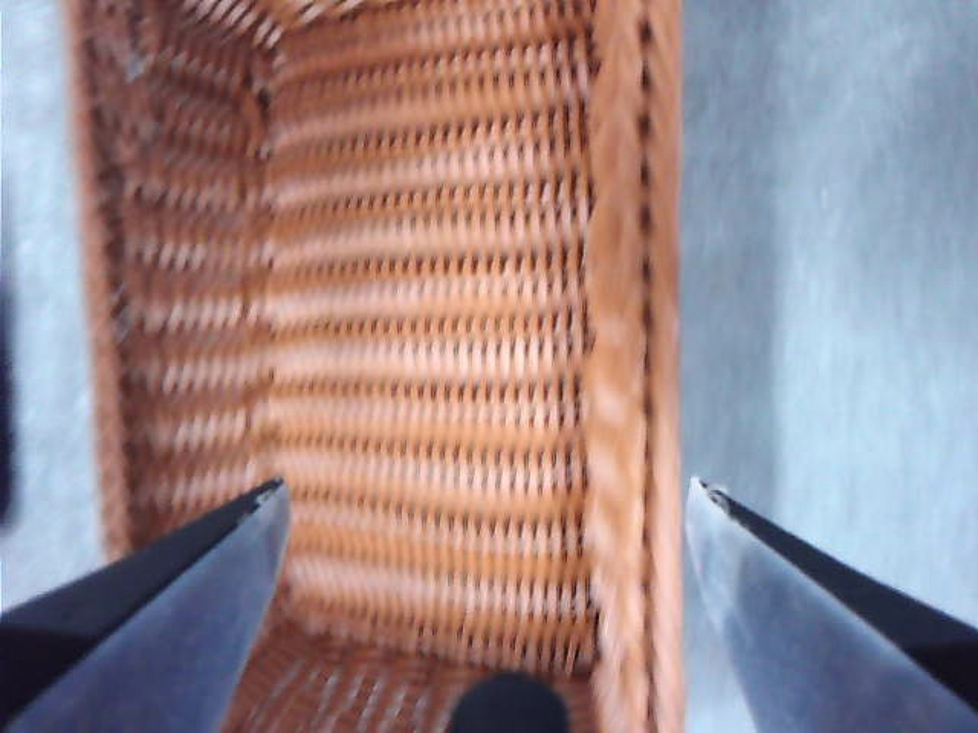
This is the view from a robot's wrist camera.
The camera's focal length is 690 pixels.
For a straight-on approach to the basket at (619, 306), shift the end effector 1.2 in to the right and 0.9 in up.
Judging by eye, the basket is 6.8 in from the camera.
